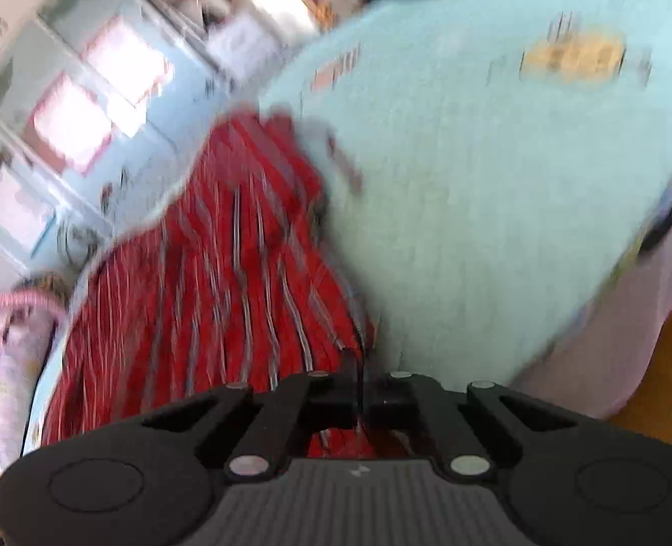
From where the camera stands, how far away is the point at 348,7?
2294 mm

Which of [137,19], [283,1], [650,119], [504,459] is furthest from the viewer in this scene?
[283,1]

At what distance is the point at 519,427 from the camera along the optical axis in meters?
0.06

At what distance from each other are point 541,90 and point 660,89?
0.10 metres

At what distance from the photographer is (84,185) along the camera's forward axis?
2093mm

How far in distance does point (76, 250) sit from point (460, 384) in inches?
110.02

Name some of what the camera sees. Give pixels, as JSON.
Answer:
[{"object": "shirt", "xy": [200, 292]}]

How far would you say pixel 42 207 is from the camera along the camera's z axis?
2.00 metres

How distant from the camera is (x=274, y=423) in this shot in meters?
0.07

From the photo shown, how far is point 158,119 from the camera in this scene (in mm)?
2180

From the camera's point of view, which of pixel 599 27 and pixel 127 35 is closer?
pixel 599 27

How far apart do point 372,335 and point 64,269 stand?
110.45 inches

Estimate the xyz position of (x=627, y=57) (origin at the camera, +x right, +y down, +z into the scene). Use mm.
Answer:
(231, -176, 197)

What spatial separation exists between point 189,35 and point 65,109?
3.355ft

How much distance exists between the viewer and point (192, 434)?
0.207ft

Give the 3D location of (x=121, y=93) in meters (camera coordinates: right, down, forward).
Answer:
(-1.435, -1.168, 1.993)

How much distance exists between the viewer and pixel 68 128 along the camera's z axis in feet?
6.23

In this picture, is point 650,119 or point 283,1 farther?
point 283,1
